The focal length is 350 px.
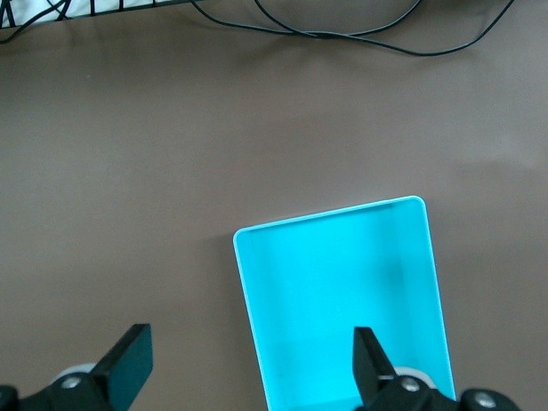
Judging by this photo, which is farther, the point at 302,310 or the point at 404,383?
the point at 302,310

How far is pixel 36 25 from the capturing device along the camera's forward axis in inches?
20.43

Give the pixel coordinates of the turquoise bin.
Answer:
(329, 216)

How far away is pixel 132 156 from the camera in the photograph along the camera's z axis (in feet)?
1.725

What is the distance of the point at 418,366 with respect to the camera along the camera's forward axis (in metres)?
0.518

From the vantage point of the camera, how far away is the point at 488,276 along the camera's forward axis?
519 millimetres

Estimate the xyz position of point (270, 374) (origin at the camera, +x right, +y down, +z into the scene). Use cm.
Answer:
(-0.5, 25.8, 51.9)

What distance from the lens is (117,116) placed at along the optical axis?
1.716 feet

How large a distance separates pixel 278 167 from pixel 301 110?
0.091 m

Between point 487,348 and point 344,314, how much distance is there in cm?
23.1

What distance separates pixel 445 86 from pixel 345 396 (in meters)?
0.499

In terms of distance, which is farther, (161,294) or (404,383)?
(161,294)

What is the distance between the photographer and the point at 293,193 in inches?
20.53

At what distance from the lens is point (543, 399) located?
52.7cm

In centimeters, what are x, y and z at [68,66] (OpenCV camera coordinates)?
(-31.1, -21.0, 52.1)

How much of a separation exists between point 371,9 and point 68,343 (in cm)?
69.5

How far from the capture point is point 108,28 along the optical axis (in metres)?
0.516
